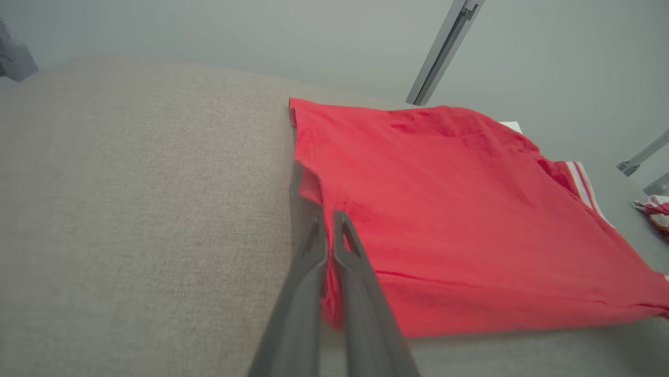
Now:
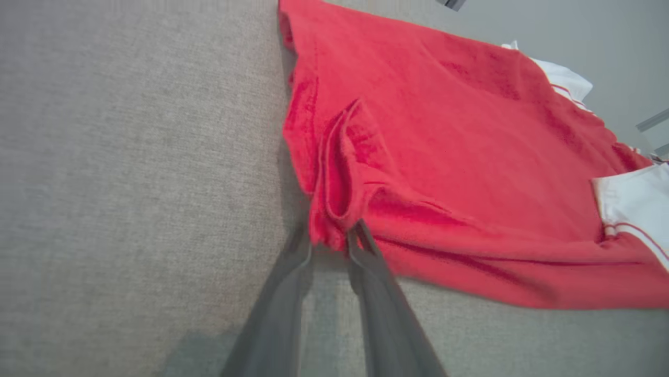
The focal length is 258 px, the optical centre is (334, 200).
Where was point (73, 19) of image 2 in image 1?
[134, 196]
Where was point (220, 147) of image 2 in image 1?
[236, 280]
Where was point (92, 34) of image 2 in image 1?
[148, 207]
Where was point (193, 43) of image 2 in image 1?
[216, 200]
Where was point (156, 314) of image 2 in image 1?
out of view
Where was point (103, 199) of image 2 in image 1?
[158, 333]
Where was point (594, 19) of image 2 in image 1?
[557, 79]
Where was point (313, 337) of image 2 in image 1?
out of view
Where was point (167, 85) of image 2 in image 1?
[199, 238]
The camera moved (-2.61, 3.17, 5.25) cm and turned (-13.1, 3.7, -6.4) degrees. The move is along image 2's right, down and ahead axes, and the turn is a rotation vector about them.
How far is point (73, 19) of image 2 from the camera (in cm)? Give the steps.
Same point in image 1: (134, 196)
Lens distortion: too large to triangulate
Estimated depth ≈ 12.6 cm
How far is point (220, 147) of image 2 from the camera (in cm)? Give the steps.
Same point in image 1: (236, 280)
Lens distortion: small
Corrected for the turn = (236, 280) rotated by (13.1, -3.7, 6.4) degrees = (216, 208)
Parallax in y = 208 - 147 = 61 px
Pixels from centre = 208 - 200 = 8 px
Depth = (focal length × move down - pixels from centre × move ahead) / parallax = (258 × 3.17 - 8 × 5.25) / 61 = (817.86 - 42) / 61 = 775.86 / 61 = 12.7 cm
